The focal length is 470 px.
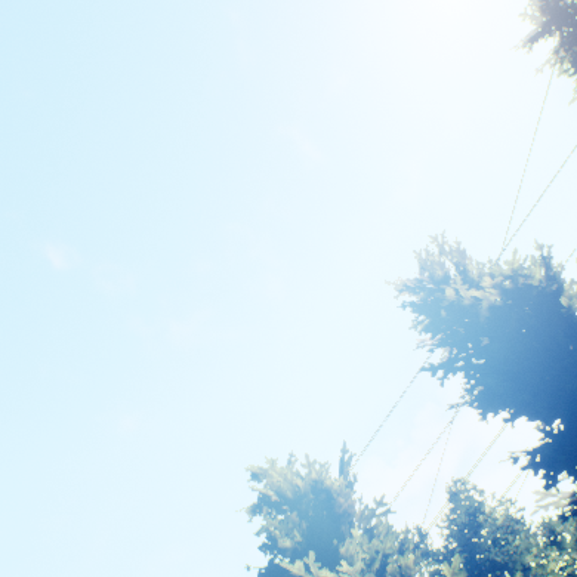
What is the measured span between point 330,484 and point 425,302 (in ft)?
13.0

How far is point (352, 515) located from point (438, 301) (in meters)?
4.65

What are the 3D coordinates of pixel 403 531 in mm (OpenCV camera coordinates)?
(2233, 4695, 8575)

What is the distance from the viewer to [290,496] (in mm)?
8729

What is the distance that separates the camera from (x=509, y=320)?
24.3ft

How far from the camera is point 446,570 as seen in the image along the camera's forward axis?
751 cm

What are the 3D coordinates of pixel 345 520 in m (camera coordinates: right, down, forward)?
(1.18, 4.66, 9.09)

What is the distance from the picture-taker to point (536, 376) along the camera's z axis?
647cm

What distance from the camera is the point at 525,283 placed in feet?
22.2

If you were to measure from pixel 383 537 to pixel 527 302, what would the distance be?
15.5 ft

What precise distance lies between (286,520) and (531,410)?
4819mm

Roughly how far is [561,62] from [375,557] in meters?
9.71

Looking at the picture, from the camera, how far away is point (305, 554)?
850 centimetres

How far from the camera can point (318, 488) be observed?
8.73 m

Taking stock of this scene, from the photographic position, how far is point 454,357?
726cm

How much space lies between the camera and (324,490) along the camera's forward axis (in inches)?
344

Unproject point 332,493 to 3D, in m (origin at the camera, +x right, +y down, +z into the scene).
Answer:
(0.88, 3.97, 8.80)
